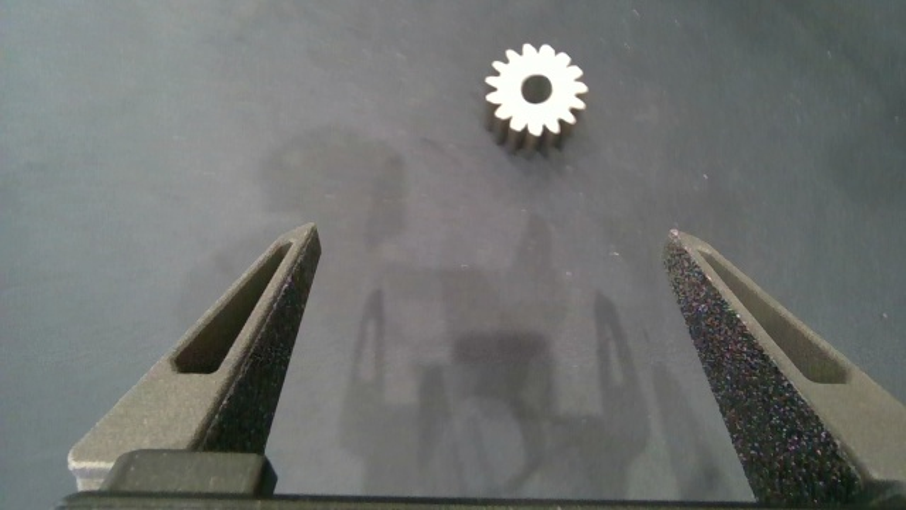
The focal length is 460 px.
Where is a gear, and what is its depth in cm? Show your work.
Pixel: (532, 99)
Opposite edges: (487, 100), (585, 92)
Size in pixels = √((585 - 487)² + (100 - 92)²) = 98 px
Actual size ≈ 4.2 cm
Distance = focal length · actual size / size in pixels = 460 · 4.2 / 98 = 19.7 cm
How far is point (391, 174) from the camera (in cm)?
22.0
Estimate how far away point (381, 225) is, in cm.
21.5
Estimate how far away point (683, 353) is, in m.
0.203
